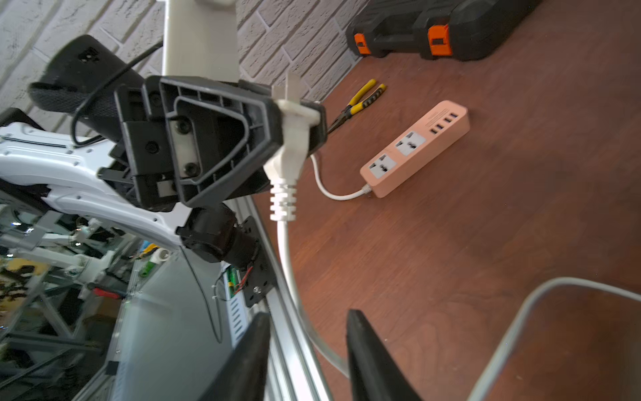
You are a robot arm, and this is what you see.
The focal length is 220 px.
If I'm facing the camera, should I look to my left or right of the small white plug at (293,139) to find the peach power strip at (416,145)?
Options: left | right
left
If someone behind the camera can't find the small white plug at (293,139), should I say check to the right or left of the peach power strip at (416,145)?
Options: right | left
left
